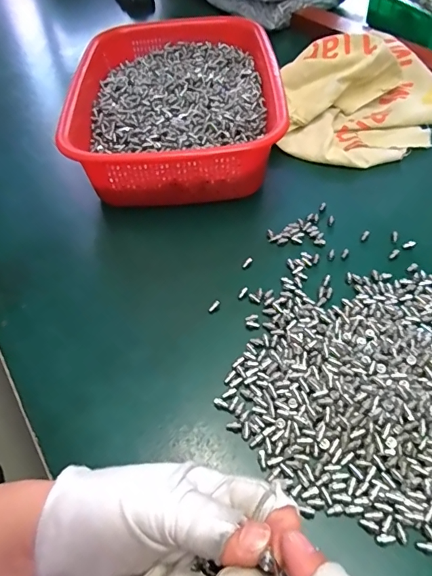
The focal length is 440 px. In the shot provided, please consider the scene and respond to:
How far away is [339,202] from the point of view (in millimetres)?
408

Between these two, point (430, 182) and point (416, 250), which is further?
point (430, 182)

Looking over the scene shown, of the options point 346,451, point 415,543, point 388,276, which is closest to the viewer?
point 415,543

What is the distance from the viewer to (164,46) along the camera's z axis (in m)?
0.538

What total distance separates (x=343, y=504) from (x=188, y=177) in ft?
0.893

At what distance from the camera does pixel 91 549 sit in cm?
19.4

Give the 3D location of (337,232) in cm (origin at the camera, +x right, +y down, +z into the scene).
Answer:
(10.7, -4.9, 38.6)

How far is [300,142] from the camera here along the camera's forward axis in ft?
1.508

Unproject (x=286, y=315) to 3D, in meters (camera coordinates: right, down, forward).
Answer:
(0.053, 0.021, 0.329)

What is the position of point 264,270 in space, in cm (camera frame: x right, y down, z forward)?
(4.0, -1.5, 36.2)

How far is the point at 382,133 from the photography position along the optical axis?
0.463 meters

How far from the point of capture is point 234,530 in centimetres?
18.5

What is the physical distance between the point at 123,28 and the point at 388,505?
1.797 feet

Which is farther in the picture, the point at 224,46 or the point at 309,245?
the point at 224,46

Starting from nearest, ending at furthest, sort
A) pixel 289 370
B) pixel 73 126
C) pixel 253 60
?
1. pixel 289 370
2. pixel 73 126
3. pixel 253 60

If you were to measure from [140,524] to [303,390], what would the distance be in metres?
0.134

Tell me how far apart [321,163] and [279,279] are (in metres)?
0.162

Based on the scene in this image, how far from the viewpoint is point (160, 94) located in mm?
450

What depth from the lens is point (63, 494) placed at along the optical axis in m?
0.206

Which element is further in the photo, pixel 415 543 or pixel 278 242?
pixel 278 242

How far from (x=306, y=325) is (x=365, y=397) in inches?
2.63

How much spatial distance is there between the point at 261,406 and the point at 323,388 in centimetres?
4.2

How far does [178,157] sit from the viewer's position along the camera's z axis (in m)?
0.353
